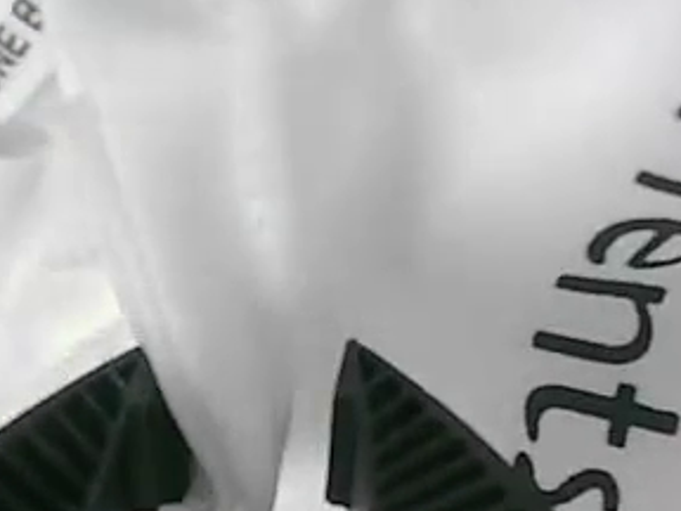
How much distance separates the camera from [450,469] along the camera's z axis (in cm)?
10.9

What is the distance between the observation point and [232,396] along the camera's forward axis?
0.411ft

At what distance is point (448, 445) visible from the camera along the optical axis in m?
0.112

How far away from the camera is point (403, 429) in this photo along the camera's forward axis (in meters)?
0.115

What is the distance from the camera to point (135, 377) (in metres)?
0.121

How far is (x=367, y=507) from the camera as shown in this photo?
103 millimetres

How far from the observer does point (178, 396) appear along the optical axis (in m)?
0.123
